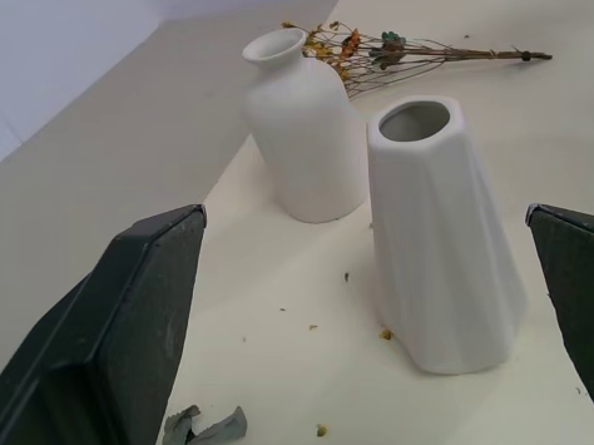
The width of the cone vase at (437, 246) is 63mm.
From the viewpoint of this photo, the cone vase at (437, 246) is 233mm away.
